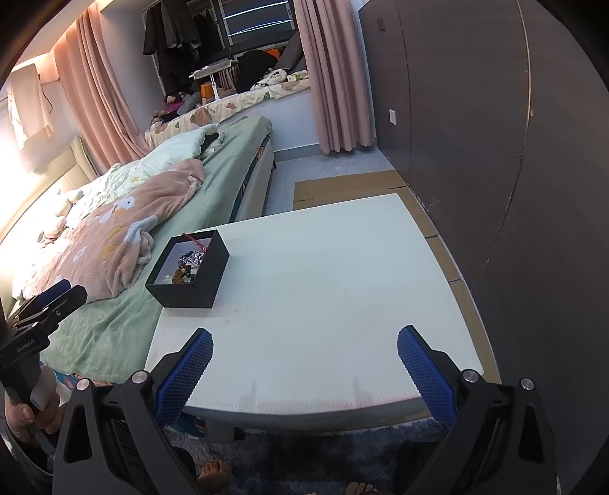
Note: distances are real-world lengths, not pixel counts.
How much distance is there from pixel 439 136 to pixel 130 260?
3.613 ft

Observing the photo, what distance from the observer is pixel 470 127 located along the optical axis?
0.511 m

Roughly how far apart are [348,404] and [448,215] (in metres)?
0.890

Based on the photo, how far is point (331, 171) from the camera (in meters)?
1.542

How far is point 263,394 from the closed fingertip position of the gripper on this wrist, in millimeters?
159

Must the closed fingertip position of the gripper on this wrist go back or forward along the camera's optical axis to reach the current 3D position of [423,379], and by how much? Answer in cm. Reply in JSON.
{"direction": "back", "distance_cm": 5.2}

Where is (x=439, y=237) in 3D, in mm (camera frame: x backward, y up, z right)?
(-927, 107, 606)

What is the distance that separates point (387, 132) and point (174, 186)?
137.3cm

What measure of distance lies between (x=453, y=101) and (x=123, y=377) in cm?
113.0

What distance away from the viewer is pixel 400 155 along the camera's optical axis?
4.051ft

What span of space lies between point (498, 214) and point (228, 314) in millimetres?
726

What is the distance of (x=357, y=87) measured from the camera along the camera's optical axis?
50.72 inches

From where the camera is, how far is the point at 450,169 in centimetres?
72.8

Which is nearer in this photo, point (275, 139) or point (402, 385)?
point (402, 385)

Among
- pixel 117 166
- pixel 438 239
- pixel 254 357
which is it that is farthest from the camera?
pixel 117 166

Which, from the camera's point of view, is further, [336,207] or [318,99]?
[318,99]

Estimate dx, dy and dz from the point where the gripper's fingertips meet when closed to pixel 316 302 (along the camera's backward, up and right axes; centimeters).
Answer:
(-17.8, -1.9, 1.4)

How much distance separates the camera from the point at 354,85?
128.2 cm

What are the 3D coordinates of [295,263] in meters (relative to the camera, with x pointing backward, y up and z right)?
(-0.366, -0.004, -0.014)

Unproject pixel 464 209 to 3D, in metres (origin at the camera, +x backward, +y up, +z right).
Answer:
(-0.690, 0.184, 0.580)

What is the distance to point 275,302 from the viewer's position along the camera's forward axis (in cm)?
32.1

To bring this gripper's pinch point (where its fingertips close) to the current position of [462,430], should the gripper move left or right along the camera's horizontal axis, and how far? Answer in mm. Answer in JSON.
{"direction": "right", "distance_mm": 42}

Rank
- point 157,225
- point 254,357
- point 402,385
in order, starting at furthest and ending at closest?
point 157,225 → point 254,357 → point 402,385

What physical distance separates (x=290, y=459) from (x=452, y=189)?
1.056 m

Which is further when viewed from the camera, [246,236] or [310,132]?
[310,132]

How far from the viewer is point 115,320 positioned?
349 millimetres

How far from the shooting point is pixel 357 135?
1599mm
